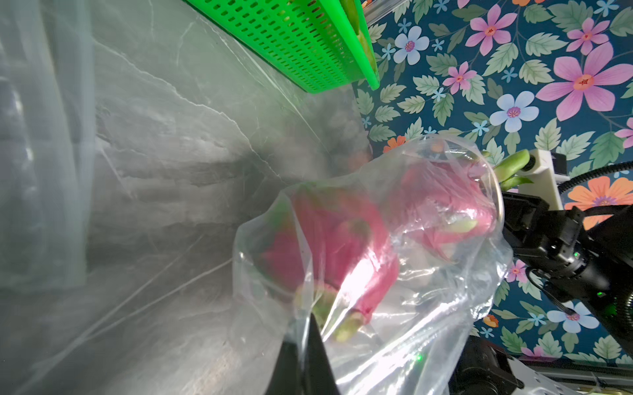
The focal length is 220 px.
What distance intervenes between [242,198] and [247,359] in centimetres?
10.4

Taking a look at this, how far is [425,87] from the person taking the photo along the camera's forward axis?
0.630m

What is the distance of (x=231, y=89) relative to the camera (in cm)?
19.5

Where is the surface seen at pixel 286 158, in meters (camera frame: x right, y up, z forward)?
(-0.022, 0.042, 0.247)

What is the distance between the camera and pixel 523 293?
61.5 centimetres

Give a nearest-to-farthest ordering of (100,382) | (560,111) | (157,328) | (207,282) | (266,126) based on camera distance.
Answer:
1. (100,382)
2. (157,328)
3. (207,282)
4. (266,126)
5. (560,111)

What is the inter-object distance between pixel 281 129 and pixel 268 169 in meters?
0.061

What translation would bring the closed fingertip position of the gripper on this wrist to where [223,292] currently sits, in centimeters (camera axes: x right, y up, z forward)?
(-5.3, -0.6, 4.7)

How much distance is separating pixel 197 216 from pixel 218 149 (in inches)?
2.08

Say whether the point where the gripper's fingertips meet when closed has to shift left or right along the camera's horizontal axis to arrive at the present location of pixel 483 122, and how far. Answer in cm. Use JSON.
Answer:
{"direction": "right", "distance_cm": 47.2}

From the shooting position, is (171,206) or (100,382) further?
(171,206)

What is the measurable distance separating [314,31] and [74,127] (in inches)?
7.61

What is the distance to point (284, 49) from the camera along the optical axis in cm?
22.6

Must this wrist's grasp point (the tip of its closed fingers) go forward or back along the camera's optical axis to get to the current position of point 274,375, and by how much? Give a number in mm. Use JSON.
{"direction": "back", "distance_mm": 32}

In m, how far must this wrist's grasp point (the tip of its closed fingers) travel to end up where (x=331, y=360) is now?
0.037

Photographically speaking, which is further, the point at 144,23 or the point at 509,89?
the point at 509,89

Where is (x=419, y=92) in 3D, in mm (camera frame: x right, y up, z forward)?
(328, 288, 640)

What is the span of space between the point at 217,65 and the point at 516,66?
710 millimetres

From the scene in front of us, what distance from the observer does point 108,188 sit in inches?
4.08

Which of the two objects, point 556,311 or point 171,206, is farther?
point 556,311

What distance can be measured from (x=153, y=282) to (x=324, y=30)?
22.8cm

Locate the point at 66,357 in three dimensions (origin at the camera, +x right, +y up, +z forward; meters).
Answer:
(-0.089, -0.055, 0.081)

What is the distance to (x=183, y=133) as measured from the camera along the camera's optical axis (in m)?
0.144

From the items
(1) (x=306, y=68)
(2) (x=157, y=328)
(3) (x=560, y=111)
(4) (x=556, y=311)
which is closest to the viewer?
(2) (x=157, y=328)

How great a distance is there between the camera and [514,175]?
29.8cm

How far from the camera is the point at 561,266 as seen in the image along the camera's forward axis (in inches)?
10.00

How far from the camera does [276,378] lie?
0.204 feet
